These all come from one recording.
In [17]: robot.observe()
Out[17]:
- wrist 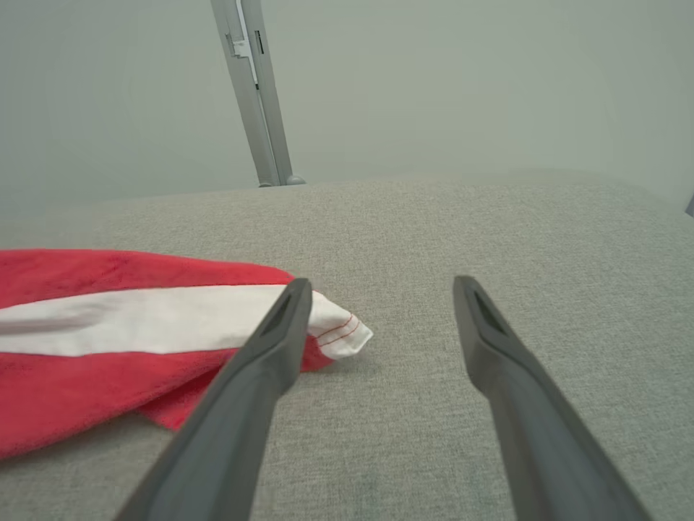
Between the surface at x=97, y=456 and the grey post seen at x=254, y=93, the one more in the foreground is the surface at x=97, y=456.
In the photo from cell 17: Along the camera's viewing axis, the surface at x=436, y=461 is 161 mm out.
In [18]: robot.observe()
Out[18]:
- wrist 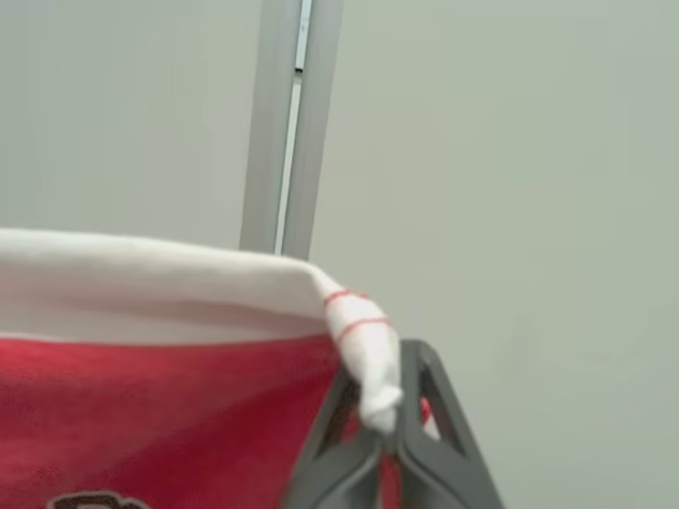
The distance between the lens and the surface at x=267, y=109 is 658 mm.
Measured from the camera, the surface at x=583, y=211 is 640 mm away.
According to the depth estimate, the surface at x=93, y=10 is 657 mm from the camera.
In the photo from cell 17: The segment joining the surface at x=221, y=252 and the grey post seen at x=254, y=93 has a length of 454 mm.
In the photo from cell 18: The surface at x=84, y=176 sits 683 mm from the camera.
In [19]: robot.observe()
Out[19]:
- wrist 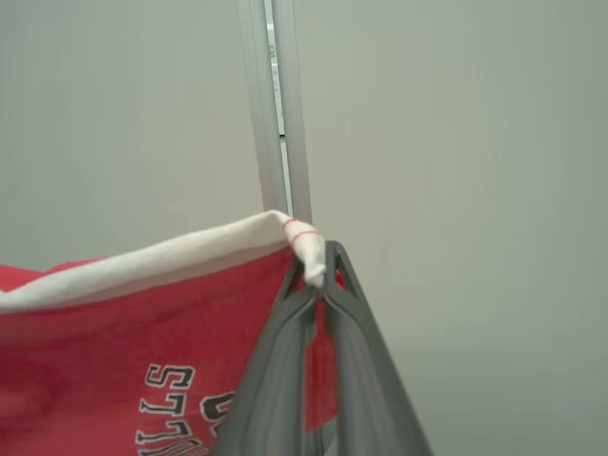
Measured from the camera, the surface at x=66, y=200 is 554 mm away.
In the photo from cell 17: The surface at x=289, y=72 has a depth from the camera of 631 mm.
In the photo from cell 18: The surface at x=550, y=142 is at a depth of 634 mm.
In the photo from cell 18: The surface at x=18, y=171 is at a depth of 690 mm.
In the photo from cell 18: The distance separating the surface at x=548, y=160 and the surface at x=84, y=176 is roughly 481 mm.
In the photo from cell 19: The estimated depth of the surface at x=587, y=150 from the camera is 431 mm.
